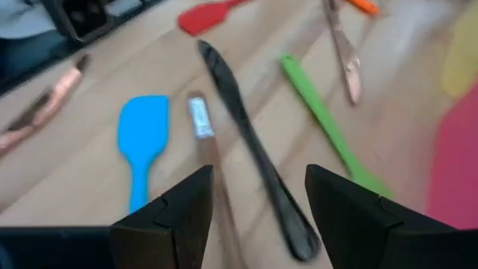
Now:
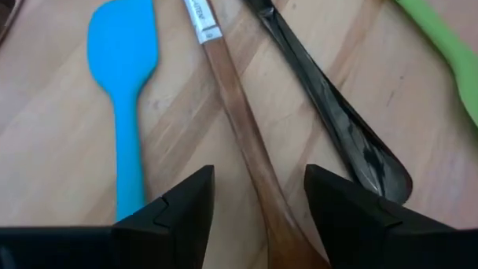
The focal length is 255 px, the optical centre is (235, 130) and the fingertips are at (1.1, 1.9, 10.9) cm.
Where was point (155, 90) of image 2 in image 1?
[162, 163]
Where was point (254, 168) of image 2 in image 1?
[223, 226]
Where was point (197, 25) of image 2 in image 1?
[197, 123]
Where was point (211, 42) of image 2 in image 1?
[204, 137]
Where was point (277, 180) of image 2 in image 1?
[237, 236]
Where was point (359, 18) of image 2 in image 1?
[301, 135]
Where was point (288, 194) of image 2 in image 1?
[243, 247]
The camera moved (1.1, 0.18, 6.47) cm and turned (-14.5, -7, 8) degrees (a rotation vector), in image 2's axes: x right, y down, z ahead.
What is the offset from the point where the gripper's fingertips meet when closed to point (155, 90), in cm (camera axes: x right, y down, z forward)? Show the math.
Match in image 1: (162, 163)
Lens distortion: small
With the camera's turn undone = (162, 163) rotated by (14.5, 7, -8) degrees = (196, 106)
Disparity in x = 196 - 155 = 41 px
Pixels from centre = 196 - 235 = -39 px
Depth = (focal length * move right - pixels from centre * move ahead) / disparity = (255 * 1.1 - (-39) * 6.47) / 41 = (280.5 - (-252.33)) / 41 = 532.83 / 41 = 13.0 cm
Right of the camera = (x - centre x) * depth / focal length = (155 - 235) * 13.0 / 255 = -4.1 cm
Down from the camera = (y - centre y) * depth / focal length = (90 - 130) * 13.0 / 255 = -2.0 cm
From the fingertips = (right, down, depth) - fingertips = (-4.1, -2.0, 13.0) - (1.1, 1.9, 10.9) = (-5.2, -3.9, 2.1) cm
Between the fingers? no
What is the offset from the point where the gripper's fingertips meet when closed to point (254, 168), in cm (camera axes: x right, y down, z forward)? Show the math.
Match in image 1: (223, 226)
Lens distortion: small
With the camera's turn undone = (223, 226) rotated by (14.5, 7, -8) degrees = (262, 156)
Disparity in y = 156 - 168 = -12 px
Pixels from centre = 156 - 130 = 26 px
Depth = (focal length * move down - pixels from centre * move ahead) / disparity = (255 * 0.18 - 26 * 6.47) / (-12) = (45.9 - 168.22) / (-12) = -122.32 / (-12) = 10.2 cm
Right of the camera = (x - centre x) * depth / focal length = (254 - 235) * 10.2 / 255 = 0.8 cm
Down from the camera = (y - centre y) * depth / focal length = (168 - 130) * 10.2 / 255 = 1.5 cm
From the fingertips = (right, down, depth) - fingertips = (0.8, 1.5, 10.2) - (1.1, 1.9, 10.9) = (-0.3, -0.4, -0.7) cm
Between the fingers? yes
